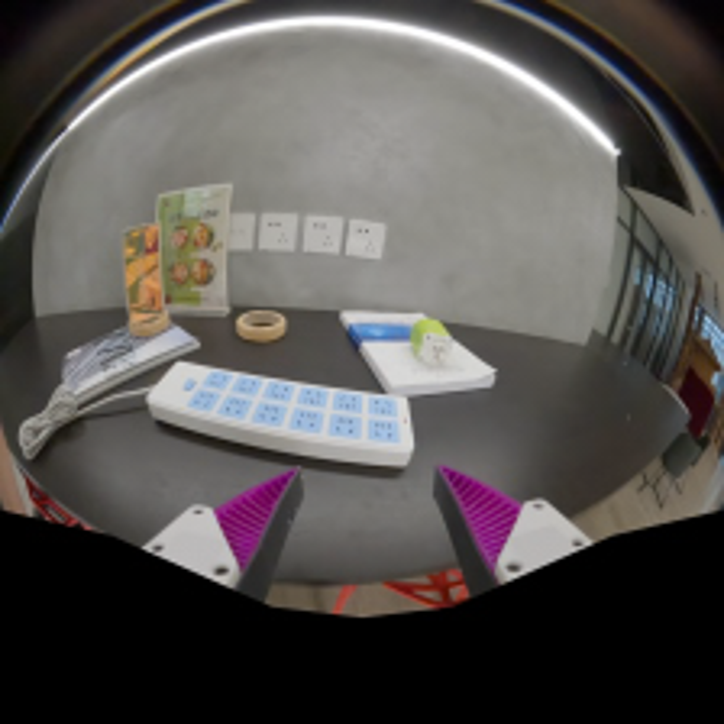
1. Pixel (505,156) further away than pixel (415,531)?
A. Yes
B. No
A. Yes
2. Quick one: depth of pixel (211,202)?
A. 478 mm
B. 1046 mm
A. 478 mm
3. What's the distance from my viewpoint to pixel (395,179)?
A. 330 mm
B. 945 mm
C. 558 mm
C. 558 mm
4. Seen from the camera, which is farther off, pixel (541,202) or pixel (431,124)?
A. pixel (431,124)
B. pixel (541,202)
B. pixel (541,202)
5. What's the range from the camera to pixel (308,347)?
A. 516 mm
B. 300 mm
A. 516 mm
